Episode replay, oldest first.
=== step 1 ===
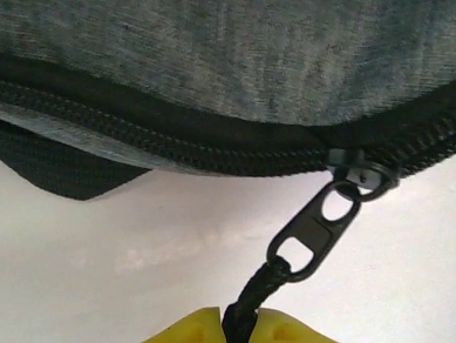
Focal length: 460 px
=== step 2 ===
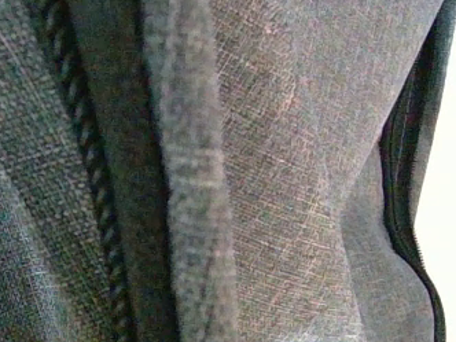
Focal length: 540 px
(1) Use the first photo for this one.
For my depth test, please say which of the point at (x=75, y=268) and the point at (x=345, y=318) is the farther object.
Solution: The point at (x=345, y=318).
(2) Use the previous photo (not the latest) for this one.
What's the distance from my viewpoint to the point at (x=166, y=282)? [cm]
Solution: Approximately 16.9 centimetres.
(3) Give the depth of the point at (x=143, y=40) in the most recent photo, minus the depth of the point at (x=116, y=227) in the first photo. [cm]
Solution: -10.9 centimetres.
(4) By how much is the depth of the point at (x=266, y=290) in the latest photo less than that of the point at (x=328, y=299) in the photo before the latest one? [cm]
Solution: 7.8 centimetres.
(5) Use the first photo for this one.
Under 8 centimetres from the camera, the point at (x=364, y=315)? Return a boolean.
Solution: False
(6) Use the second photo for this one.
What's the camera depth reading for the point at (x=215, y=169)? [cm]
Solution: Approximately 5.4 centimetres.
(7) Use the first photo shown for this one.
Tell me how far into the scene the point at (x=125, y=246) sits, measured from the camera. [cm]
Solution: Approximately 16.1 centimetres.
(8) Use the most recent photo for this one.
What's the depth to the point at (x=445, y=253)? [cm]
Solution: Approximately 73.3 centimetres.
